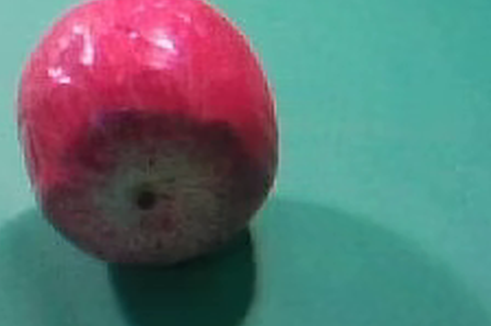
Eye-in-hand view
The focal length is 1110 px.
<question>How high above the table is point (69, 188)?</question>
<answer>roughly 0.044 metres</answer>
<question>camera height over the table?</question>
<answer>roughly 0.237 metres</answer>
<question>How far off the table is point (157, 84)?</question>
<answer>roughly 0.071 metres</answer>
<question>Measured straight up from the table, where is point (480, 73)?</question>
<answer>roughly 0.000 metres</answer>
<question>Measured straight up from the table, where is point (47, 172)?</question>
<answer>roughly 0.046 metres</answer>
